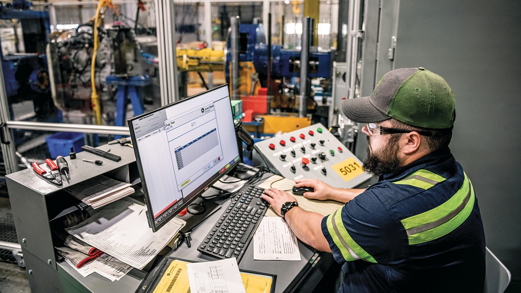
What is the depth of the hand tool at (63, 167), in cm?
101.2
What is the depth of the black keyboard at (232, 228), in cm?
115.6
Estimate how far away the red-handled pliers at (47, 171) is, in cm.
101.9
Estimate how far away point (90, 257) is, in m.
1.000
